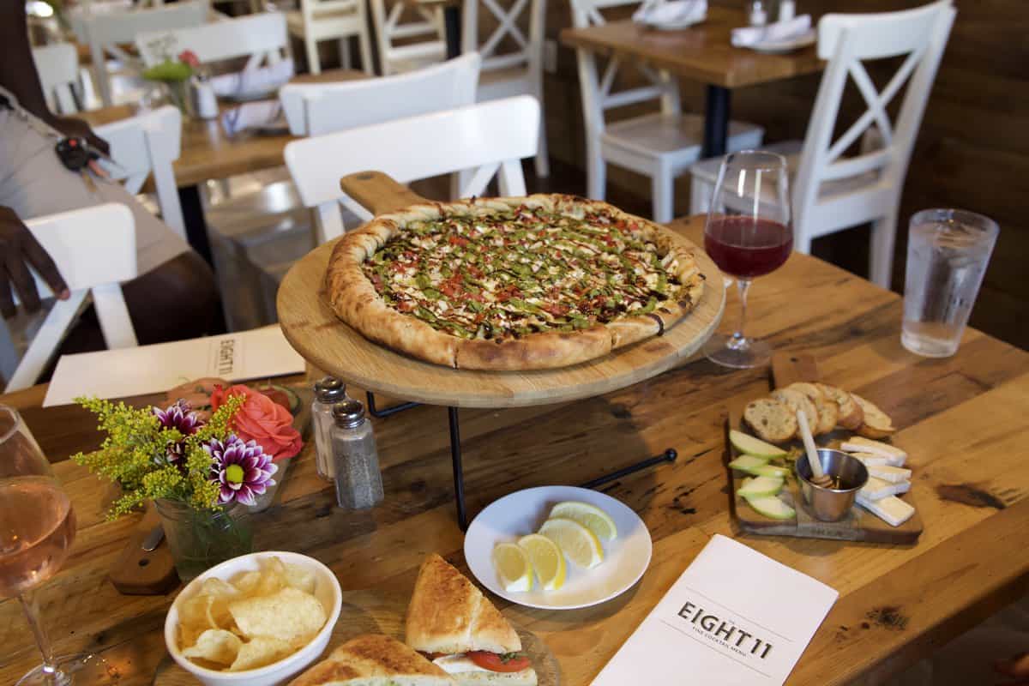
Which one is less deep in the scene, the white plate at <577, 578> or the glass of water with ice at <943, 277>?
The white plate.

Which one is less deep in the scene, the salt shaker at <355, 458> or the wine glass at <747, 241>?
The salt shaker.

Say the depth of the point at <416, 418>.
132.0cm.

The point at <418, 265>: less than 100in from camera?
Yes.

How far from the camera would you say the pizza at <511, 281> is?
124.5cm.

